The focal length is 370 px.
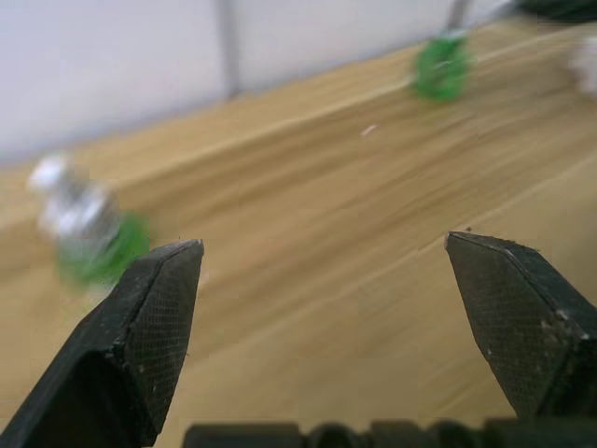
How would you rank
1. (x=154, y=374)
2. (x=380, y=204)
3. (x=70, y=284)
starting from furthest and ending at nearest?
1. (x=380, y=204)
2. (x=70, y=284)
3. (x=154, y=374)

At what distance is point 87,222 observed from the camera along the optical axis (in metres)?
0.15

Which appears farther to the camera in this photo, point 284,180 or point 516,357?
point 284,180

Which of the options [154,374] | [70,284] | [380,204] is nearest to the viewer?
[154,374]

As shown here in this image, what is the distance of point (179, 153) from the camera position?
274 mm

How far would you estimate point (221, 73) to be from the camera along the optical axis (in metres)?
0.30

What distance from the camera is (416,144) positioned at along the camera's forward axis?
0.917 ft

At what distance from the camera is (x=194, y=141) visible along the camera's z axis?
28.4 cm

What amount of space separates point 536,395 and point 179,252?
0.261ft

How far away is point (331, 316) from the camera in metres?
0.19

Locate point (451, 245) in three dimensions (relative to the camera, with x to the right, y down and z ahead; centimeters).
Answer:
(4.4, 0.7, 10.5)

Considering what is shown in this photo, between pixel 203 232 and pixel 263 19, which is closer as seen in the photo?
pixel 203 232

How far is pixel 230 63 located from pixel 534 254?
0.28 m

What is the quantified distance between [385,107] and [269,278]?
0.617 ft

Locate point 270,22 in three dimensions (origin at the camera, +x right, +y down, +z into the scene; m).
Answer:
(-0.022, -0.158, 0.288)

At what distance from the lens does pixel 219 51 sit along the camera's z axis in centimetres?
28.3

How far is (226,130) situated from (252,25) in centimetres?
8.2

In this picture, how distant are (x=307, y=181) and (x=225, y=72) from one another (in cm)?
12.2

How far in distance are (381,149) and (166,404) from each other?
23.9 cm

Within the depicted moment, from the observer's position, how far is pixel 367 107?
310 mm

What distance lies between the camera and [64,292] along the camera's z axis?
199 millimetres

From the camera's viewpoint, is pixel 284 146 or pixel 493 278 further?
pixel 284 146

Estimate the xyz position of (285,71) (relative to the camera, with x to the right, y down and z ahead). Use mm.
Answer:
(-11, -135, 327)
